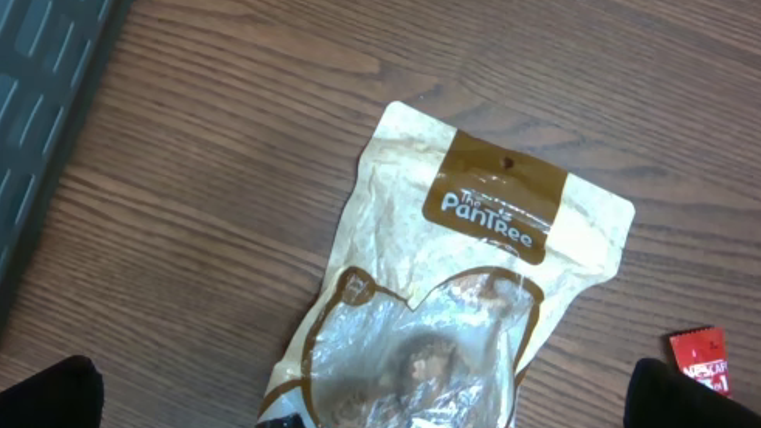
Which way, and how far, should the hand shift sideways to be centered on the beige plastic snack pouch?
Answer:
right: 2.5 in
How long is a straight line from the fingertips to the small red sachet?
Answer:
11.4 in
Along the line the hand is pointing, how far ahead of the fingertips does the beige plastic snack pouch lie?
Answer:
6.4 in
